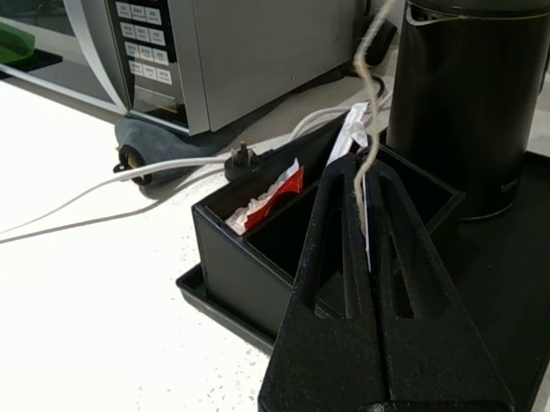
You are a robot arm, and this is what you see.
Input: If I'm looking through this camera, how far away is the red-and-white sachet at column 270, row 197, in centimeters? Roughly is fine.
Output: About 32 cm
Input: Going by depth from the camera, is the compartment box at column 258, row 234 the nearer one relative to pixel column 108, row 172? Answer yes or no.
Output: Yes
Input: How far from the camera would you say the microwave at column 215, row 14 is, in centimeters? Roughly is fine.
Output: About 49 cm
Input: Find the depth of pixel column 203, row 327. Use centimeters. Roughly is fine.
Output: About 34 cm
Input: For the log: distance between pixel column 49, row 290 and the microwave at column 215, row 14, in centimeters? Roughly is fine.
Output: About 31 cm
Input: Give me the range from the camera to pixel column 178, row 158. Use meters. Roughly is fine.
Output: About 0.52 m
